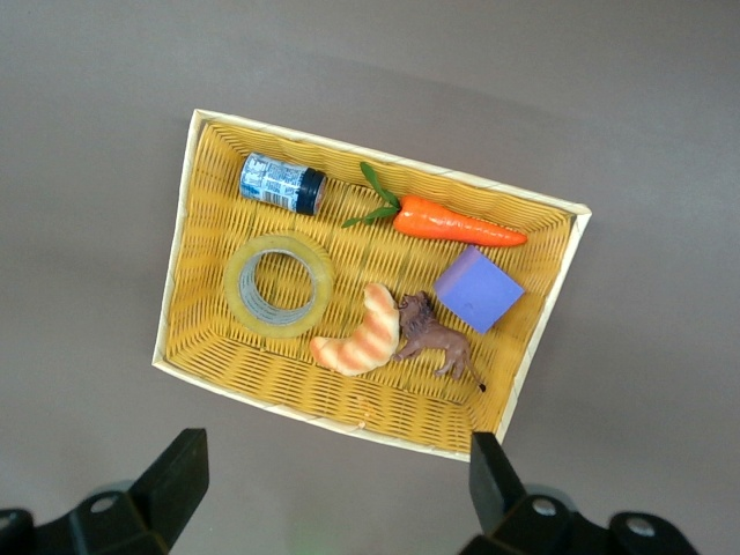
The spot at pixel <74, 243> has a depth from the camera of 21 inches.
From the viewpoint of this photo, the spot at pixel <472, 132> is 19 inches away.
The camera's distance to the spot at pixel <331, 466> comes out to 22 inches.
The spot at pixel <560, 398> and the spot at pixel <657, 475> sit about 6 inches from each other.
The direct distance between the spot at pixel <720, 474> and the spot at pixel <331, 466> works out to 18 inches.
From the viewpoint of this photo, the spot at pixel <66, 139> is 20 inches away.
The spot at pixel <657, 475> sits 21 inches from the camera.
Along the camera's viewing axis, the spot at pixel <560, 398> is 21 inches out.
